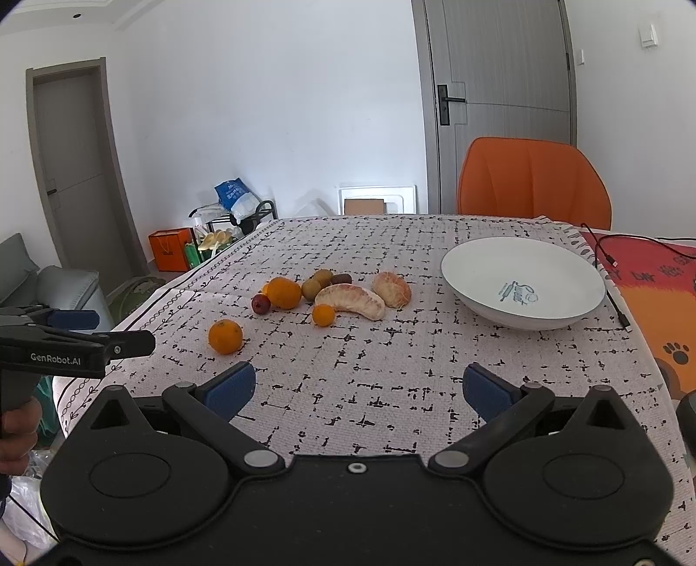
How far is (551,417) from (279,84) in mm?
2117

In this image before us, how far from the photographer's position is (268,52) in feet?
5.133

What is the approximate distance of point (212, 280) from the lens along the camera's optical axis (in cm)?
48.3

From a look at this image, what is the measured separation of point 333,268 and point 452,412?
0.937 feet

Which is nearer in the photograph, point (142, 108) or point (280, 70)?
point (280, 70)

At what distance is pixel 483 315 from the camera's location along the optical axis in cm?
31.0

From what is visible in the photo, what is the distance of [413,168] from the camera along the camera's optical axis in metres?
1.747

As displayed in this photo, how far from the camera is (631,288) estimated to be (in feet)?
1.154

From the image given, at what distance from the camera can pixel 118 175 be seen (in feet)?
6.651

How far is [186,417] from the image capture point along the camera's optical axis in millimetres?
67

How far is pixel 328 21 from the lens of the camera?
1403 millimetres

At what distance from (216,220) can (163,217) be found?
30.72 inches

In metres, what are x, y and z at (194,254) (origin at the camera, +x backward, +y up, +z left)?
(-2.222, 0.254, 1.232)

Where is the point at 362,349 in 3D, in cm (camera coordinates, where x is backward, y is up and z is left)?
(-31.5, -6.0, -0.4)

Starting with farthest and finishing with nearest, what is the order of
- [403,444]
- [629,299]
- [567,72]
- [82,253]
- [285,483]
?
[82,253]
[567,72]
[629,299]
[403,444]
[285,483]

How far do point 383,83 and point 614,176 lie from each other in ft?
4.207

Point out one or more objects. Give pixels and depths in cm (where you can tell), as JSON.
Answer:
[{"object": "bowl", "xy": [474, 261], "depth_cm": 40.9}, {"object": "orange mat", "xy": [661, 295]}, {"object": "black cable", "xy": [609, 261]}]

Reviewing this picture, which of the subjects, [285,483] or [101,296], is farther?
[101,296]
